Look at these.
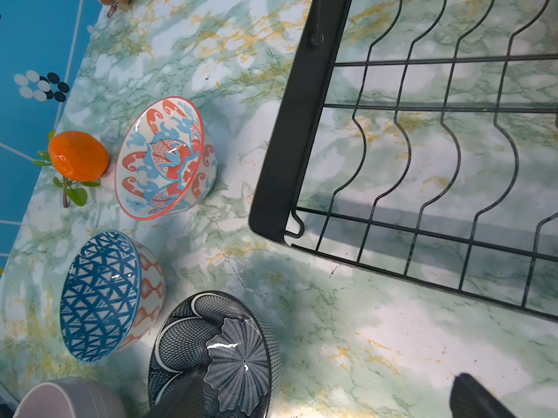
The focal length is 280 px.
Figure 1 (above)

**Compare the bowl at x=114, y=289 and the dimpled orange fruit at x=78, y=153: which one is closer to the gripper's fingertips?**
The bowl.

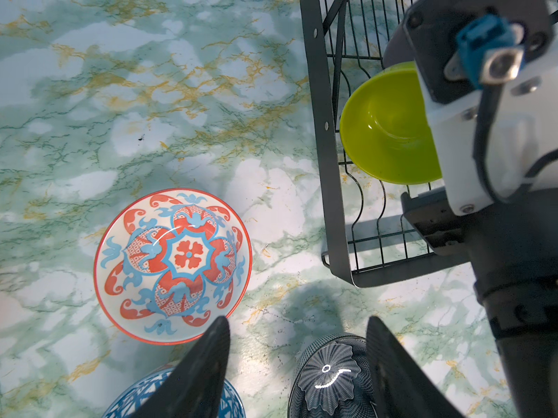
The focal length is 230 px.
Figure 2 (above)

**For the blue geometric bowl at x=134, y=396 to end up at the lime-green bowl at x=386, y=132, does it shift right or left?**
Right.

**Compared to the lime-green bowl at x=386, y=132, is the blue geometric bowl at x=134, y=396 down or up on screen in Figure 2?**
Down.

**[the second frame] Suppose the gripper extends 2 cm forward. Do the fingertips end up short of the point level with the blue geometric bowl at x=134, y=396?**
Yep.

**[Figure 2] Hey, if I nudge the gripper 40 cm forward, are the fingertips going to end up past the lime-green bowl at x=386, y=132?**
Yep.

